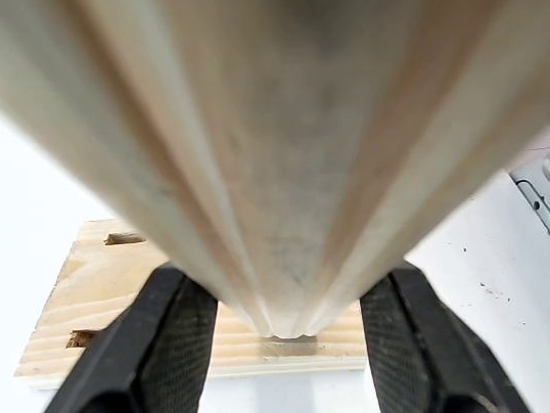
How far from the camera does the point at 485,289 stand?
0.216 m

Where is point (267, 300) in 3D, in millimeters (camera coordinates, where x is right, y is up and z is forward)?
(-2, -24, 77)

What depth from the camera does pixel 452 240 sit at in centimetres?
24.5

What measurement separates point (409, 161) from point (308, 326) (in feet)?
0.227

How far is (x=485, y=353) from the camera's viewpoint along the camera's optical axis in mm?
56

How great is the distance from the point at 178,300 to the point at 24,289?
273 millimetres

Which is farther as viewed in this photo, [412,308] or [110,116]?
[412,308]

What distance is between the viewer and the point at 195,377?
0.236ft

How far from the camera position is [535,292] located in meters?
0.210

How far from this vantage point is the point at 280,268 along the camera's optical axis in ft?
0.212

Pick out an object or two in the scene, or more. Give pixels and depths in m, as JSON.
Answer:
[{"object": "held leg", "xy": [282, 108], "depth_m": 0.038}]

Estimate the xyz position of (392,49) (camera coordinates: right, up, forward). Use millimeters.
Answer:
(13, 17, 34)

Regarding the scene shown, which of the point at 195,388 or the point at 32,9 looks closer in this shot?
the point at 32,9

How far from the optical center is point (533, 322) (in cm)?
19.8

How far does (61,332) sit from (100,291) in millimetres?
26

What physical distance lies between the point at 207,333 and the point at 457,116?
2.86 inches

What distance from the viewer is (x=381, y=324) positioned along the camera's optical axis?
2.75 inches

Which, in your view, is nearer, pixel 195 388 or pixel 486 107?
pixel 486 107
